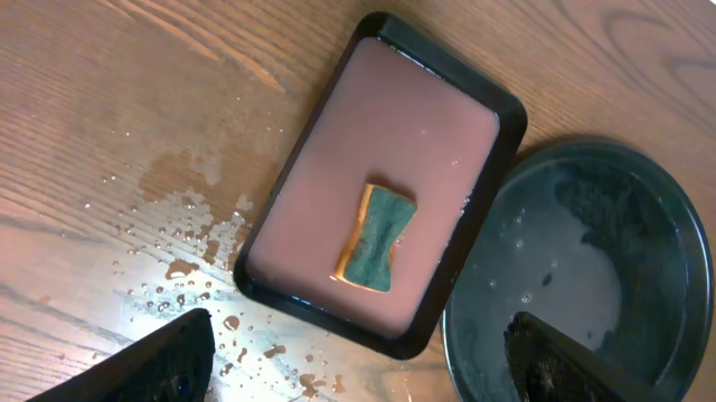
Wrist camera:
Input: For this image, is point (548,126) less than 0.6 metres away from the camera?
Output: Yes
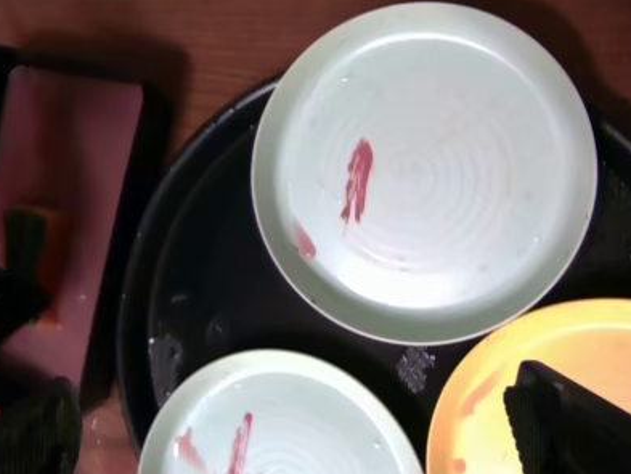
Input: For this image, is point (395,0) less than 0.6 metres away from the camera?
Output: Yes
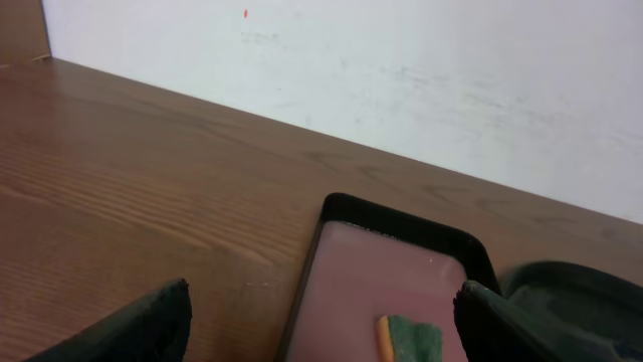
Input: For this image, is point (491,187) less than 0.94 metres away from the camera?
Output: Yes
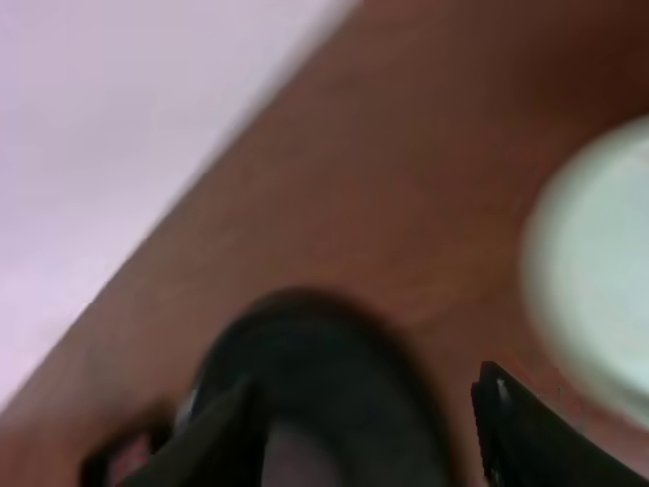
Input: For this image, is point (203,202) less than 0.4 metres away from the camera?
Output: No
